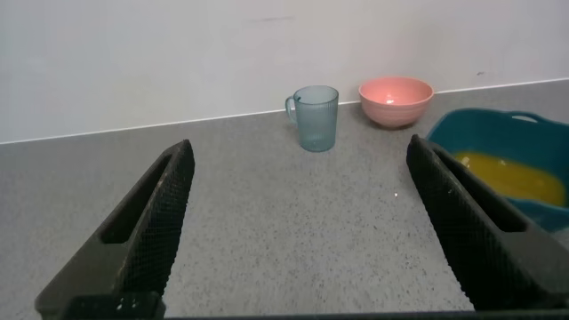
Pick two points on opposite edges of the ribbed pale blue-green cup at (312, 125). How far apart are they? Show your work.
Actual size ≈ 13.0 cm
Edge pixels: (312, 86), (312, 151)
Size in pixels = 151 − 86 = 65 px
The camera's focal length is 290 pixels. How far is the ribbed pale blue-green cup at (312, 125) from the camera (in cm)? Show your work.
Distance = focal length × actual size / size in pixels = 290 × 13.0 / 65 = 58.0 cm
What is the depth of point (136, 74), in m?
0.69
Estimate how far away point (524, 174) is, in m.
0.45
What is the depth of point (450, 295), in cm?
32.2
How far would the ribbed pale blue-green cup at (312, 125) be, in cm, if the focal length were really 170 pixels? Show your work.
Distance = focal length × actual size / size in pixels = 170 × 13.0 / 65 = 34.0 cm
